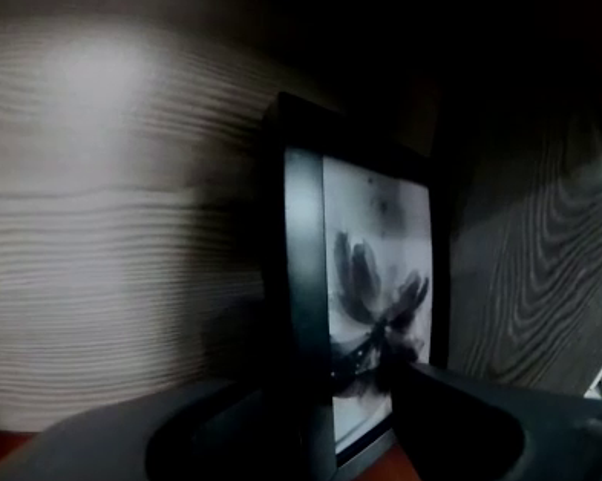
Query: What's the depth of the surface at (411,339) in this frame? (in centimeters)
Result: 9.9 centimeters
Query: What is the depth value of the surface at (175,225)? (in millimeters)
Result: 79 millimeters
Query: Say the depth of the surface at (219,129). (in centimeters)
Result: 7.9 centimeters
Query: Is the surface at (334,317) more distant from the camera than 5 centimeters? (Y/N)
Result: Y
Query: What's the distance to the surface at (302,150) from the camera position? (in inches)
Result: 2.8 inches
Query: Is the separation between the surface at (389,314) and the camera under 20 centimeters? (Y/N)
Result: Y
